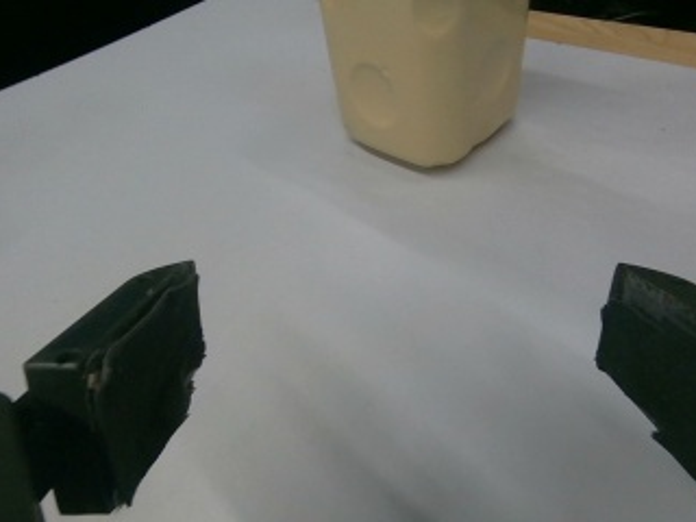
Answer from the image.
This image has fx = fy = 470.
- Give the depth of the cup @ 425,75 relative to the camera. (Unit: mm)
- about 207 millimeters
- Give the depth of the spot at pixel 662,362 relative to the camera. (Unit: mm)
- about 77 millimeters
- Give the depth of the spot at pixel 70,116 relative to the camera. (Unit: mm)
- about 376 millimeters
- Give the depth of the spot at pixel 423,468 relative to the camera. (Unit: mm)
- about 150 millimeters
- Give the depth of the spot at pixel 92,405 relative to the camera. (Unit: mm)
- about 60 millimeters
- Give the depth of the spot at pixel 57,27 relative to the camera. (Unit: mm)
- about 991 millimeters
